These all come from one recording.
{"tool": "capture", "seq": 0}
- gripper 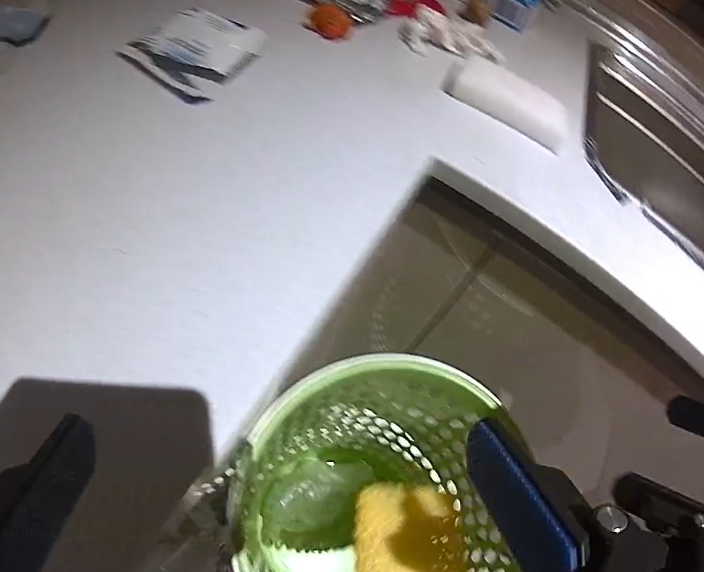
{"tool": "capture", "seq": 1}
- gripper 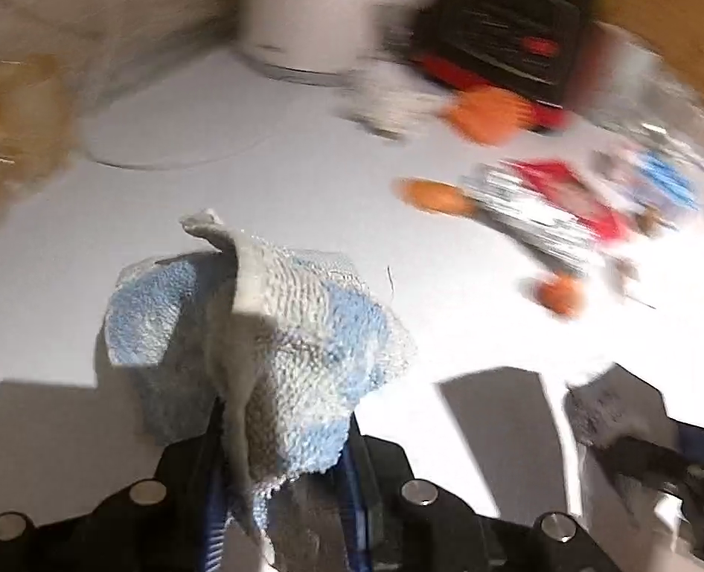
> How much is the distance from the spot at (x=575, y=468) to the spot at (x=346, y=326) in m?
0.214 meters.
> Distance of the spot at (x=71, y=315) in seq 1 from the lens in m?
0.231 meters.
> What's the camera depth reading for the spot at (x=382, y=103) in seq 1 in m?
0.399 meters.
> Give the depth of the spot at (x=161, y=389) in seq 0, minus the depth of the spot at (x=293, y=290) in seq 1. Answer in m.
0.076 meters.
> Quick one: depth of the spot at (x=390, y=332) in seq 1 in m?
0.108 meters.
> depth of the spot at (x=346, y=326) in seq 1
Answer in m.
0.101 meters.
